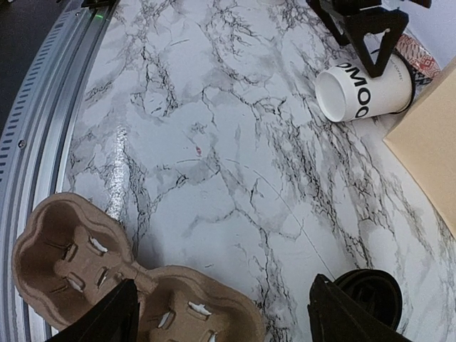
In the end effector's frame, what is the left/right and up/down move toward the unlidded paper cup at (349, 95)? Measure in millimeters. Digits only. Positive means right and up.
132, 58
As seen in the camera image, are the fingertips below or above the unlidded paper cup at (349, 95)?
below
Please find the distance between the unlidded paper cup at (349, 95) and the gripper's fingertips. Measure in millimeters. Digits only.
226
